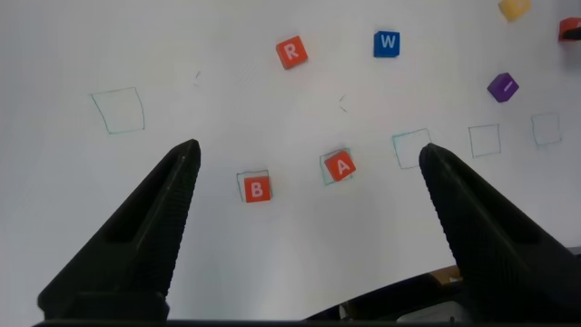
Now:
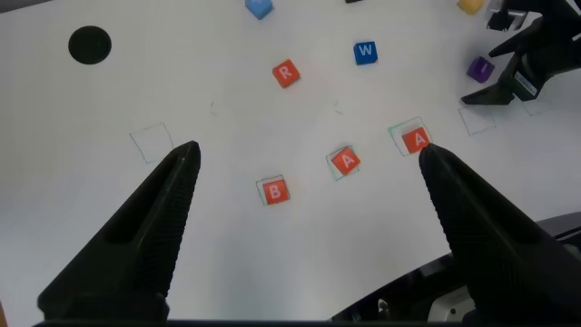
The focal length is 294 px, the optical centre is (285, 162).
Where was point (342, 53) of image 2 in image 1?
[361, 39]
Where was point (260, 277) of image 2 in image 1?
[226, 277]
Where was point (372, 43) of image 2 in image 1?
[397, 34]
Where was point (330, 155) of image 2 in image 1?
[325, 156]
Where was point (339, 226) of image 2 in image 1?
[319, 234]
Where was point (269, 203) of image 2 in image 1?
[248, 200]
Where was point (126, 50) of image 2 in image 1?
out of view
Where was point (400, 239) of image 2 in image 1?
[379, 255]
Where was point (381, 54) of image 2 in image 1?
[404, 49]
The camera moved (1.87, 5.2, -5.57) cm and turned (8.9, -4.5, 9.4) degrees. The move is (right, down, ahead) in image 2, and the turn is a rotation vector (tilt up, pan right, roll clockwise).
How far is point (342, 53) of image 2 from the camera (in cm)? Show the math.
Match in image 1: (361, 39)
Lens distortion: small
With the camera's turn undone = (361, 39) rotated by (-8.9, 4.5, -9.4) degrees = (364, 76)
Shift in y = 76 - 53 = 23 px
Pixels from centre = 76 - 162 = -86 px
Depth = (focal length * move down - pixels from centre * move ahead) / shift = (294 * 5.2 - (-86) * (-5.57)) / 23 = (1528.8 - 479.02) / 23 = 1049.78 / 23 = 45.6 cm
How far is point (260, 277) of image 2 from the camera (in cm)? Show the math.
Match in image 1: (226, 277)
Lens distortion: small
With the camera's turn undone = (226, 277) rotated by (-8.9, 4.5, -9.4) degrees = (271, 339)
Shift in y = 339 - 277 = 62 px
Pixels from centre = 339 - 162 = 177 px
Depth = (focal length * move down - pixels from centre * move ahead) / shift = (294 * 5.2 - 177 * (-5.57)) / 62 = (1528.8 - (-985.89)) / 62 = 2514.69 / 62 = 40.6 cm
